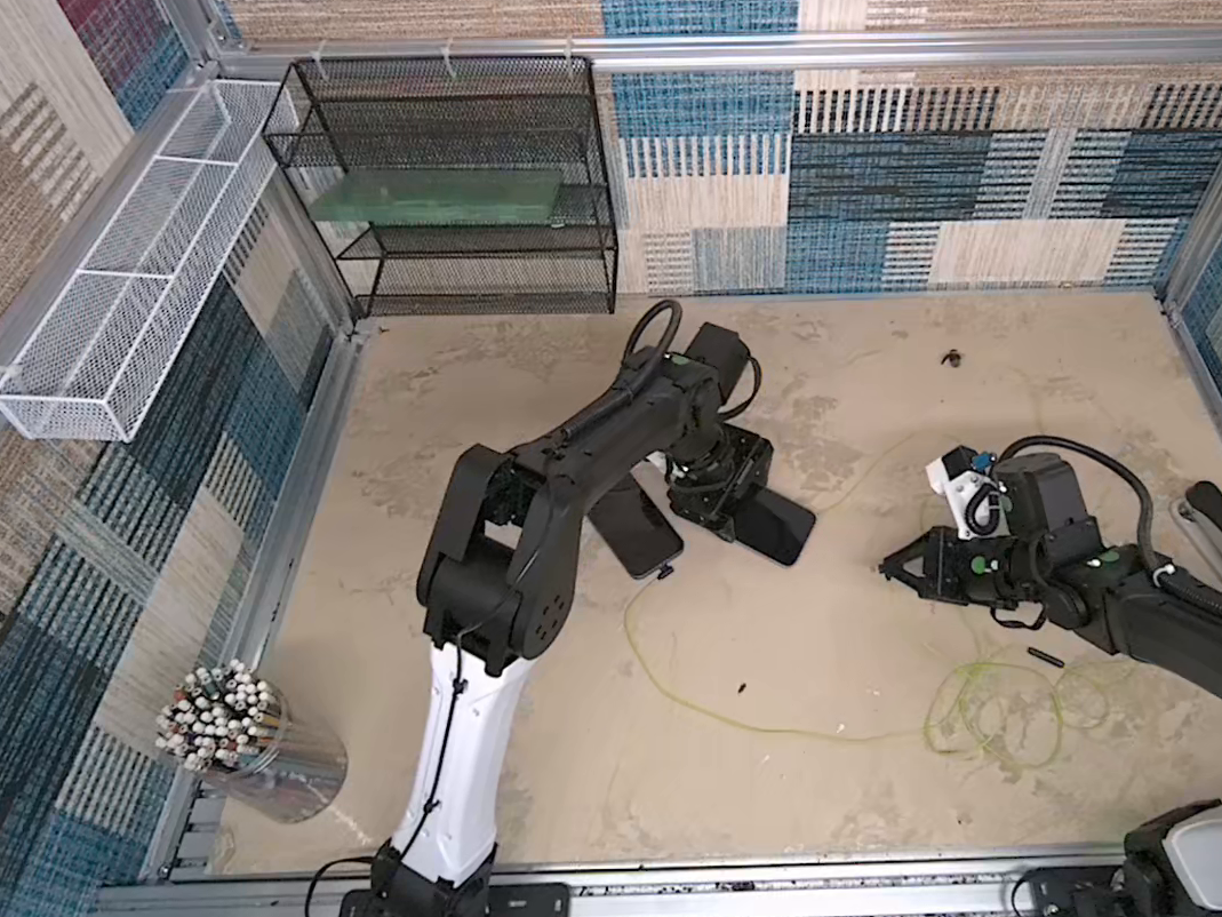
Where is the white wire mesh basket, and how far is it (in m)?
(103, 343), 0.731 m
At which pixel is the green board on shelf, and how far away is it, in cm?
(340, 197), 104.8 cm
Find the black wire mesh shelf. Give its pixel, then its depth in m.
(454, 185), 1.078 m
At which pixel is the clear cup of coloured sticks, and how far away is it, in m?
(228, 723), 0.684 m
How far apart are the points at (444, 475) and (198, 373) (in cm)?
28.3
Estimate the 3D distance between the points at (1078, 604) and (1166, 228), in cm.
73.8
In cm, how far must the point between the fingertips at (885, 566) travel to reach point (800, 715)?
17.1
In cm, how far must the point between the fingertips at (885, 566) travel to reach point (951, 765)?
19.7
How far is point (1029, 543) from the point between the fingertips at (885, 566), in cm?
20.9
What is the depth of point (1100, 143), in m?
1.09
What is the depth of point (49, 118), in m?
0.74
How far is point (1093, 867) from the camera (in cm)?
77.1
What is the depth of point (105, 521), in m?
0.79
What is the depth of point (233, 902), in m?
0.79
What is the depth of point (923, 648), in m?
0.92
